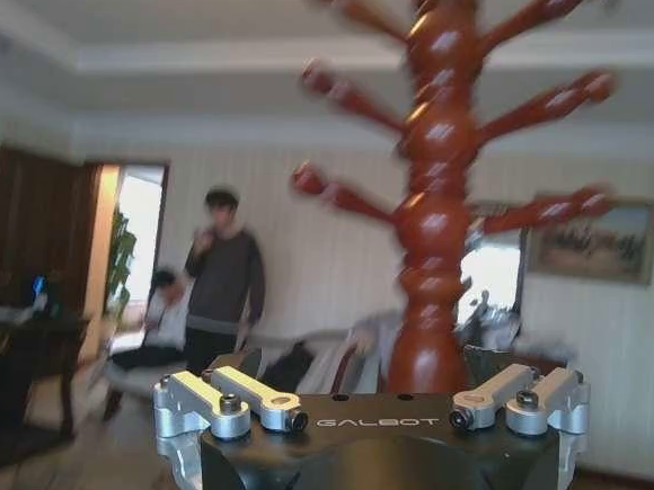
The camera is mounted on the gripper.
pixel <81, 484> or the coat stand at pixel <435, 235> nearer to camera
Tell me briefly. Looks like the coat stand at pixel <435, 235>.
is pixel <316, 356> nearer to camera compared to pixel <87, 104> Yes.
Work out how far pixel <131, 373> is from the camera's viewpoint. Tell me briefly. The depth is 3.21 meters.
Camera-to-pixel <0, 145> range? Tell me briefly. It's roughly 3.64 meters from the lens.
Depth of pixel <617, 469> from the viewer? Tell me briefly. That's 2.96 meters.
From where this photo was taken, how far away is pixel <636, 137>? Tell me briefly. Depth: 3.09 meters.
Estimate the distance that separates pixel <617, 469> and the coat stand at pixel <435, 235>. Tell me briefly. I'd say 3.54 meters.
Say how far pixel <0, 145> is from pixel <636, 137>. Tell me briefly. 4.87 meters
